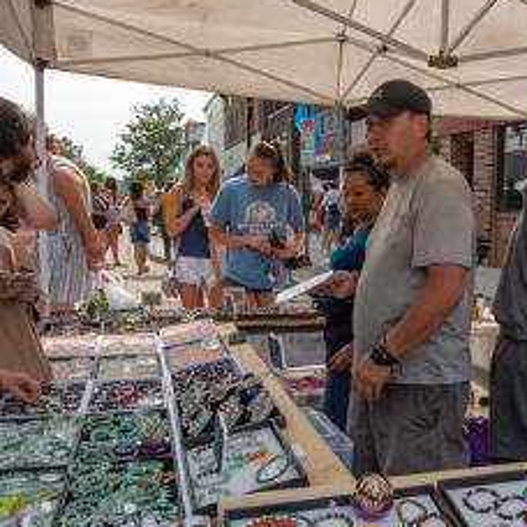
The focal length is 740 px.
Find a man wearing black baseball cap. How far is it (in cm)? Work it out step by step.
Location: (412, 297)
Edges: (407, 472), (412, 84)
Size in the image = sqrt((412 - 407)^2 + (472 - 84)^2) = 388 px
Physical size ≈ 99.8 cm
Distance = focal length * physical size / size in the image = 740 * 99.8 / 388 = 190.3 cm
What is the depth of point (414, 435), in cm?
196.2
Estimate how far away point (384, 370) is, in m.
1.892
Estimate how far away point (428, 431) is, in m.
1.952
